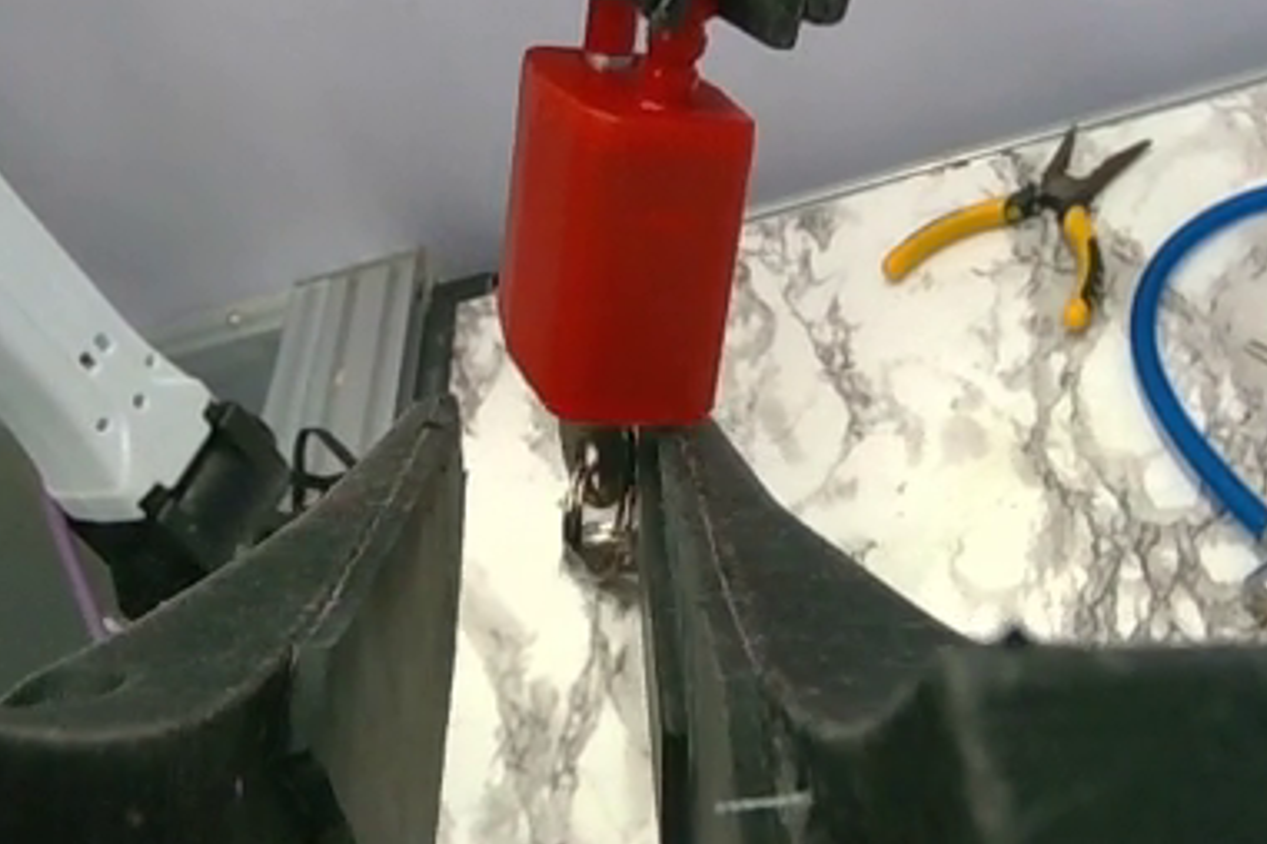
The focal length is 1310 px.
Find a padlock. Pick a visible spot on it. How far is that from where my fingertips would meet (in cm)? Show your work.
Where the fingertips would meet: pixel (557, 426), depth ≈ 14.9 cm
Padlock: pixel (623, 171), depth ≈ 12.0 cm
Ahead = object depth − fingertip depth = 12.0 − 14.9 = -2.9 cm
Right of the fingertips ≈ 0.7 cm
Down from the fingertips ≈ -2.7 cm
Total distance = √(ahead² + right² + down²) = √((-2.9)² + 0.7² + (-2.7)²) = 4.0 cm
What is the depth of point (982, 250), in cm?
70.0
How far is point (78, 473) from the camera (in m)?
0.53
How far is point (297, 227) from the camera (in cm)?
85.8
